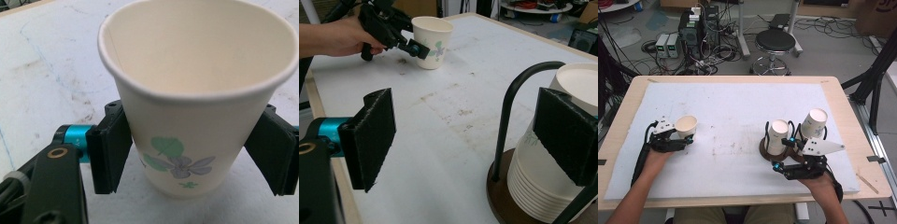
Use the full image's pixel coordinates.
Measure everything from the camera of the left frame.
<question>How far into the scene is the white paper cup @ (195, 116), counting from the camera? Tell me briefly.</question>
<answer>It's about 0.053 meters away.</answer>
<question>How much distance separates the camera from the surface at (127, 57)? Tell me briefly.</question>
<answer>Depth: 0.082 meters.</answer>
<question>i need the depth for the surface at (282, 58)
Tell me briefly.</question>
<answer>Roughly 0.062 meters.</answer>
<question>How long would a straight line from the surface at (282, 58) to the white paper cup @ (195, 116) be? Tell me briefly.</question>
<answer>Estimated: 0.037 meters.</answer>
<question>From where this photo was taken, how far away is the surface at (171, 9)? Tell me briefly.</question>
<answer>Roughly 0.086 meters.</answer>
<question>How far back from the lens is the surface at (143, 16)? Tell me briefly.</question>
<answer>0.083 meters, roughly.</answer>
